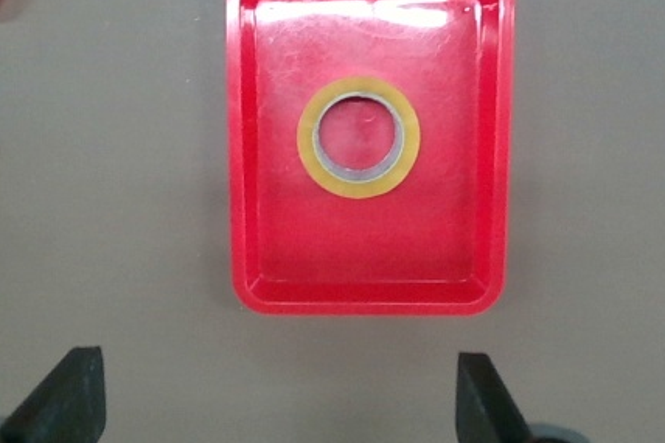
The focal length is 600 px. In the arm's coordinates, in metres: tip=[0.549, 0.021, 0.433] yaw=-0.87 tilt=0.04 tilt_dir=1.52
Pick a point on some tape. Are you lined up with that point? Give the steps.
Tape: pixel (344, 182)
Where the gripper would land: (322, 173)
Gap right in the picture: about 0.021 m
Gap up in the picture: about -0.008 m
Picture right, in the arm's axes = (cos(yaw), sin(yaw)) = (cos(-0.87), sin(-0.87)) = (0.645, -0.764)
Picture up, in the arm's axes = (-sin(yaw), cos(yaw)) = (0.764, 0.645)
Move = gap right * picture right + gap up * picture up = 0.021 * (0.645, -0.764) + (-0.008) * (0.764, 0.645) = (0.007, -0.021) m
Target = tip + move = (0.549, 0.021) + (0.007, -0.021) = (0.556, 0.000) m
Distance to move = sqrt(0.007^2 + (-0.021)^2) = 0.022 m
Lined up (within 0.02 m)? 0.022 >= 0.02, so no
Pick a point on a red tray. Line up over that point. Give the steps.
Red tray: pixel (337, 238)
Where the gripper would land: (322, 173)
Gap right in the picture: about 0.015 m
Gap up in the picture: about -0.073 m
Picture right, in the arm's axes = (cos(yaw), sin(yaw)) = (cos(-0.87), sin(-0.87)) = (0.645, -0.764)
Picture up, in the arm's axes = (-sin(yaw), cos(yaw)) = (0.764, 0.645)
Move = gap right * picture right + gap up * picture up = 0.015 * (0.645, -0.764) + (-0.073) * (0.764, 0.645) = (-0.046, -0.059) m
Target = tip + move = (0.549, 0.021) + (-0.046, -0.059) = (0.503, -0.038) m
Distance to move = sqrt((-0.046)^2 + (-0.059)^2) = 0.075 m
Lined up to begin with (within 0.02 m)? 0.075 >= 0.02, so no
